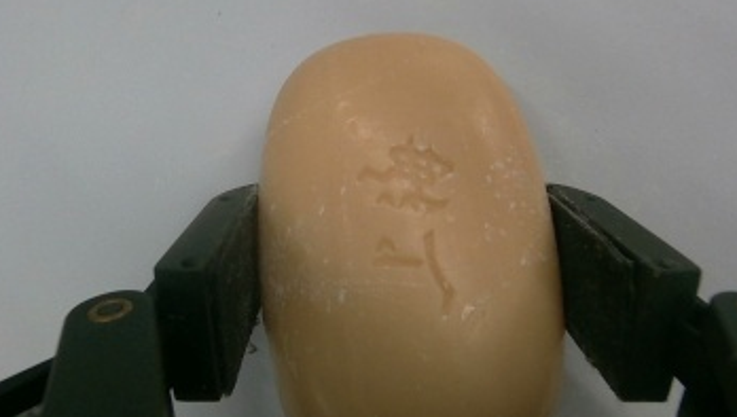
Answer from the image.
farther from camera (the tan soap bar at pixel <409, 248> vs point <682, 225>): point <682, 225>
point <7, 255> depth: 107 mm
farther object (point <90, 221> | point <308, 233>): point <90, 221>
nearest to cam (point <348, 276>|point <560, 51>): point <348, 276>
depth reading for point <121, 13>: 122 mm
distance from the tan soap bar at pixel <409, 248> to point <7, 255>: 97 mm
